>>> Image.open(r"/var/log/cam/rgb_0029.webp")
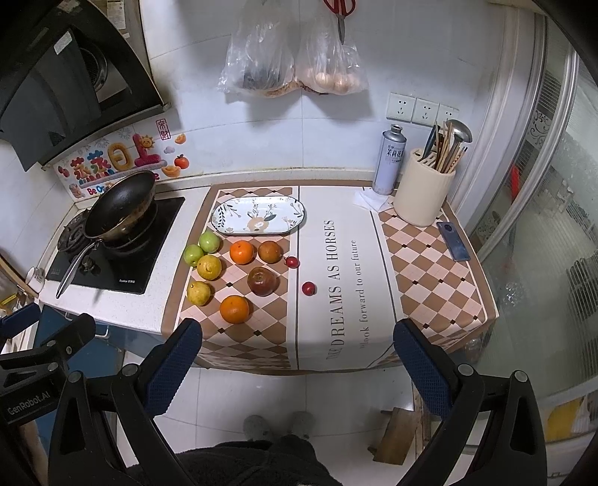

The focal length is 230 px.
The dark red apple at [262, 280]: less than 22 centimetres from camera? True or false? False.
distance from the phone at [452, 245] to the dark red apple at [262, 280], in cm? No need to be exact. Approx. 57 centimetres.
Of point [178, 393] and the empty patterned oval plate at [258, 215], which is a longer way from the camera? Point [178, 393].
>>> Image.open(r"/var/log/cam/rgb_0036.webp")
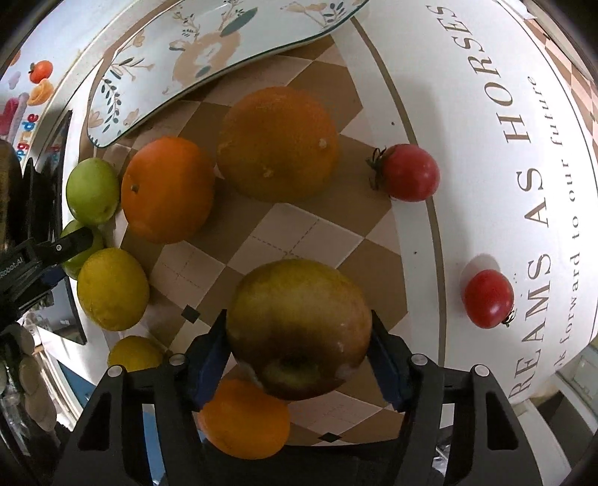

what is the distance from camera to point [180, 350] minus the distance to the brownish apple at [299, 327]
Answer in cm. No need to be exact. Approx. 9 centimetres.
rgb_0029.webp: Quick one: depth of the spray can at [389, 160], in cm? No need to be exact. Approx. 64 centimetres.
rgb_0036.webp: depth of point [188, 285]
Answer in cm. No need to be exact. Approx. 15 centimetres.
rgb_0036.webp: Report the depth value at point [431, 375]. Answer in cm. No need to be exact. Approx. 6 centimetres.
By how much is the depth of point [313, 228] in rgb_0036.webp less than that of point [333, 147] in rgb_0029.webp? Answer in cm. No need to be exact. 58 centimetres.
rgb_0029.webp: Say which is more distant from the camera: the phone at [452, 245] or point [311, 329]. The phone at [452, 245].
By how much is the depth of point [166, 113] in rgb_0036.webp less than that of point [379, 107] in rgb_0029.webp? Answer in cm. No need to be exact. 43 centimetres.
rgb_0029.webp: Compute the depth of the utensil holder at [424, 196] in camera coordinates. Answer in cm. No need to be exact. Approx. 57 centimetres.
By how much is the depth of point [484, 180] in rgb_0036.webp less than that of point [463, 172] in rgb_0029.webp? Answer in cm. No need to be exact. 53 centimetres.
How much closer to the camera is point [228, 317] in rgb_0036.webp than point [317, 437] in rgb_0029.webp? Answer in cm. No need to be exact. 79 centimetres.
